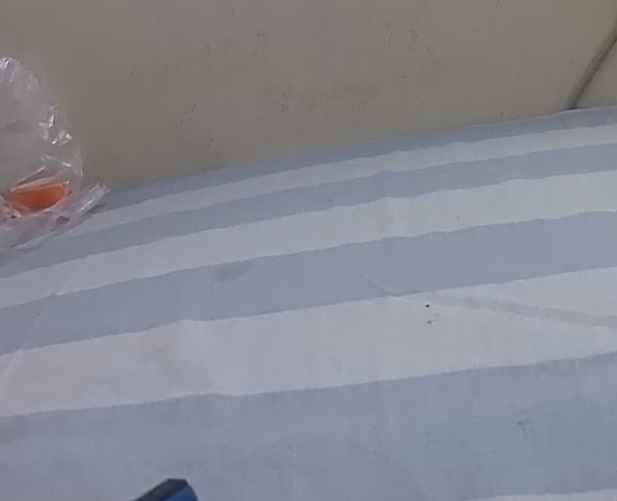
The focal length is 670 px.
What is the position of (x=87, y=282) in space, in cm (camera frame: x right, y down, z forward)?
(-14.5, 1.8, 42.2)

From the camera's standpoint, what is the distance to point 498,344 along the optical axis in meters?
0.25

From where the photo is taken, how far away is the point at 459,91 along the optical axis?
56.3 centimetres

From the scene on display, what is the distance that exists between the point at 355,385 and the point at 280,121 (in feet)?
1.28

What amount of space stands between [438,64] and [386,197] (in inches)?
7.80

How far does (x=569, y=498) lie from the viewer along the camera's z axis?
171mm

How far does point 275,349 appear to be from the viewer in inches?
11.29

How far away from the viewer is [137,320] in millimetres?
351

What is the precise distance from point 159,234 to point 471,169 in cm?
21.8

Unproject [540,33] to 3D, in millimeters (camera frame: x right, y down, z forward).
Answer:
(190, -190, 529)

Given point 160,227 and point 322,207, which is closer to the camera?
point 322,207

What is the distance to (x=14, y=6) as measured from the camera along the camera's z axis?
57.7 cm

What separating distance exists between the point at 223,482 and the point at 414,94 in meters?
0.43

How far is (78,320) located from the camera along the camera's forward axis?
0.37 m

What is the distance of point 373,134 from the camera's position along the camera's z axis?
1.939 feet

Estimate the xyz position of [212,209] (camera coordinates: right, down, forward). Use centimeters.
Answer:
(-7.1, -3.1, 49.4)

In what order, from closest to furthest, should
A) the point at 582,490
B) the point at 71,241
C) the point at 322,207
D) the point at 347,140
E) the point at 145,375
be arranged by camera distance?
the point at 582,490
the point at 145,375
the point at 322,207
the point at 71,241
the point at 347,140

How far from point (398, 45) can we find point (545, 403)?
412mm

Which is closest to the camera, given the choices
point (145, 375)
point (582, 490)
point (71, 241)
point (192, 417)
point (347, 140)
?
point (582, 490)

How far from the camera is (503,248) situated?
1.034 ft

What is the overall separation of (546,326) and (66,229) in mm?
430

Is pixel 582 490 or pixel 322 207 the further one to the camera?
pixel 322 207
